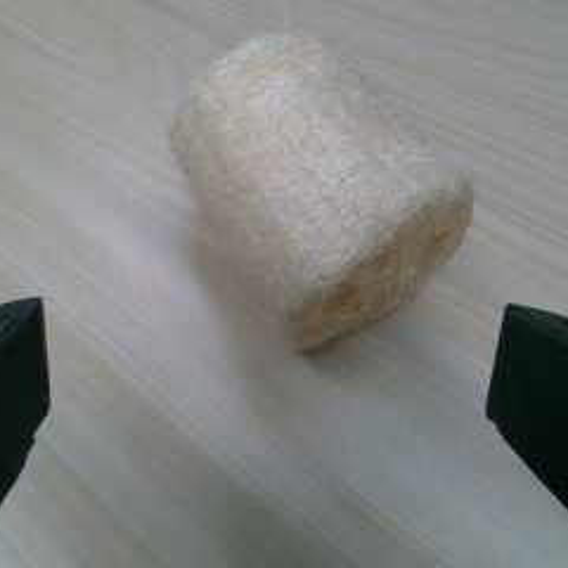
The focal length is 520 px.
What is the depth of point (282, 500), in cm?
13.6
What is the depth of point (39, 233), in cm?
18.4
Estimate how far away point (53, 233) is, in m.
0.184
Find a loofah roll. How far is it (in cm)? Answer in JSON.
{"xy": [320, 230], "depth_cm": 11.6}
